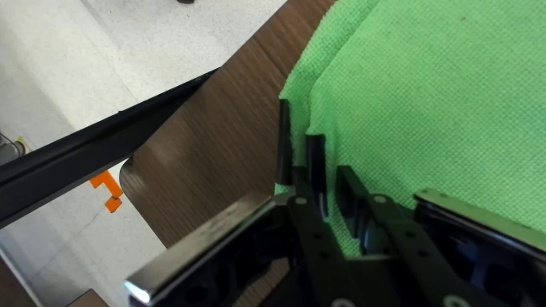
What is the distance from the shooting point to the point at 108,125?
0.634 feet

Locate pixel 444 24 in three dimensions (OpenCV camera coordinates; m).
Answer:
(0.082, -0.062, 0.150)

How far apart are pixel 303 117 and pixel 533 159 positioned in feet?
0.37

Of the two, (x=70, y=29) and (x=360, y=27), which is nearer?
(x=360, y=27)

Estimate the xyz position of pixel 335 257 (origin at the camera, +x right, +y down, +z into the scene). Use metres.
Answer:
(0.017, 0.028, 0.086)

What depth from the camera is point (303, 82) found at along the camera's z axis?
0.17m

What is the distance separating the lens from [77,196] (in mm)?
1255

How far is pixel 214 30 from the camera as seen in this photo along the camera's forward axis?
2.885 ft

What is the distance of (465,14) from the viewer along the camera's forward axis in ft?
0.48

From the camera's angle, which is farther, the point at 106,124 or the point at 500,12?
the point at 106,124

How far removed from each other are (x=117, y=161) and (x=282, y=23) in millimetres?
149

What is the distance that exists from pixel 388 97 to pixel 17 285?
0.559 feet

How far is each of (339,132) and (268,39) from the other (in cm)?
6.6

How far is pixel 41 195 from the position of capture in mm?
187

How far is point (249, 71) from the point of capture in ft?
0.60

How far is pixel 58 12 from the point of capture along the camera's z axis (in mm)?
1016

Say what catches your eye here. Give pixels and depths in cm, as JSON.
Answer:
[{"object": "outer strip", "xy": [284, 140], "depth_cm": 17.7}, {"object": "inner strip", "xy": [316, 157], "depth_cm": 16.7}]

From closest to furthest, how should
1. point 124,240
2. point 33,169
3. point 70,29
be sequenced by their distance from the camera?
point 33,169 → point 70,29 → point 124,240
